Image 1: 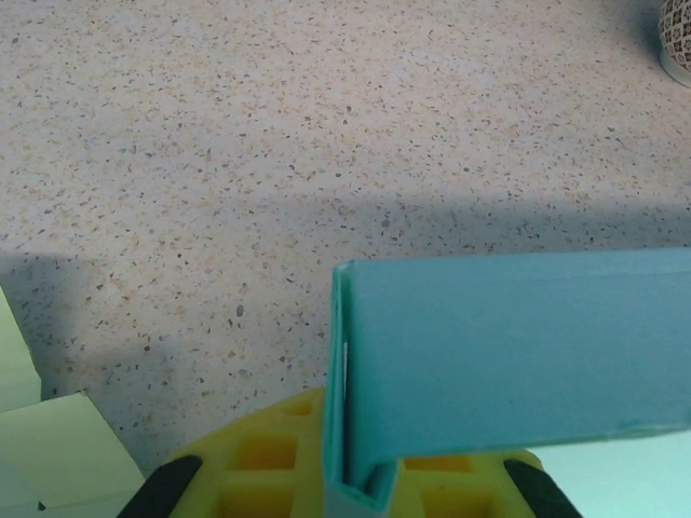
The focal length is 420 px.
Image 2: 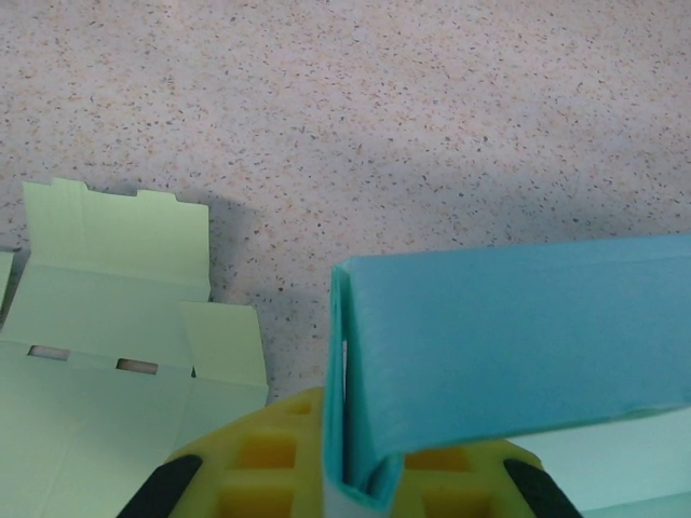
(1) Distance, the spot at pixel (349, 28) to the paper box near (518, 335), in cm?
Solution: Around 32.7 cm.
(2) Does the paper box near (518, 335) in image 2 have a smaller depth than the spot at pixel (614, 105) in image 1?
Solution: Yes.
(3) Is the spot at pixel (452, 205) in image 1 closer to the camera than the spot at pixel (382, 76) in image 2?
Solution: Yes.
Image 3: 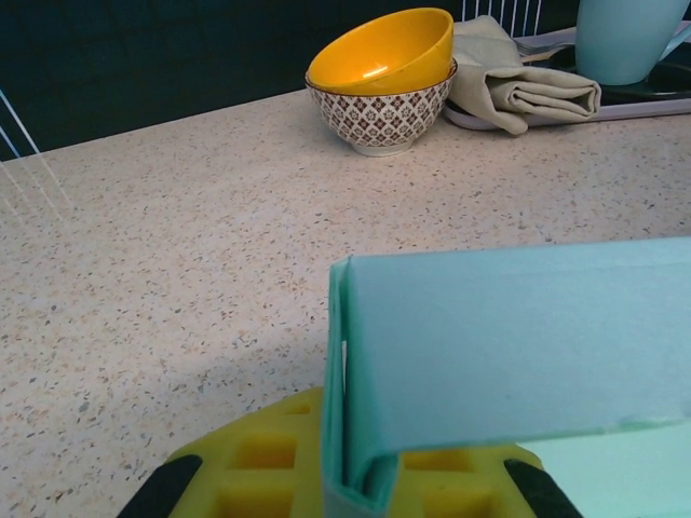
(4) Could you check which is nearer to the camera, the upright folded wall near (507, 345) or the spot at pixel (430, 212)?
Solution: The upright folded wall near (507, 345).
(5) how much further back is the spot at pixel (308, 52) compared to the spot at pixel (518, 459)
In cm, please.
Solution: Around 40.8 cm.
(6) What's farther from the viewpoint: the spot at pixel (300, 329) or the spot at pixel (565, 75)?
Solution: The spot at pixel (565, 75).
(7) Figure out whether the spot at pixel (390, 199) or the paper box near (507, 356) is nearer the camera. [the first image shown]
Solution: The paper box near (507, 356).
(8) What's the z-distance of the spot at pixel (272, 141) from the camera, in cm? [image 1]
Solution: Around 23.8 cm.
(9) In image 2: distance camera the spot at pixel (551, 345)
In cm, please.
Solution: Around 6.0 cm.
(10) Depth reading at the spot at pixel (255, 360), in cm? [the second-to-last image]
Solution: Around 18.9 cm.
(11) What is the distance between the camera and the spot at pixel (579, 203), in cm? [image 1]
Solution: Around 23.7 cm.
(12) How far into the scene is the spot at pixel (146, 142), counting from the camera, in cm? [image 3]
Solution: Around 41.9 cm.
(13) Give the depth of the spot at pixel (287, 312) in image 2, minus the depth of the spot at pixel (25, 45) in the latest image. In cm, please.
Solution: -15.7 cm.
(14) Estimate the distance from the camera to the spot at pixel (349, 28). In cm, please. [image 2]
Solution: Around 32.6 cm.
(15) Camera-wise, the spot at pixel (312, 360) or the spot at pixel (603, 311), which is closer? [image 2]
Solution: The spot at pixel (603, 311).
